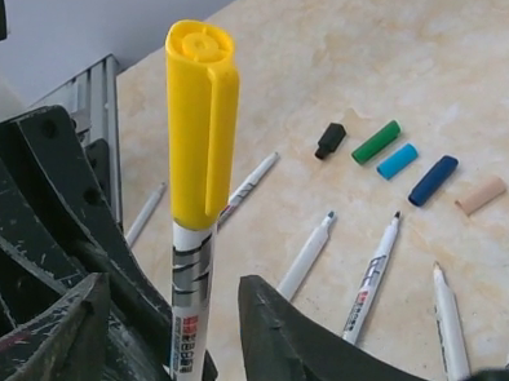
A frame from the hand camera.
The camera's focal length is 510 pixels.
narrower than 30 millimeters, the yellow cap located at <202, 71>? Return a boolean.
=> true
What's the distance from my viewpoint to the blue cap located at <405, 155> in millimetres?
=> 383 millimeters
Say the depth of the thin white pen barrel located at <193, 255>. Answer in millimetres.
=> 114 millimeters
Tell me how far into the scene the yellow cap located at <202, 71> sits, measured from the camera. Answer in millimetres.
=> 83 millimeters
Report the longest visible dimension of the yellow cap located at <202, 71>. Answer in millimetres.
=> 41 millimeters
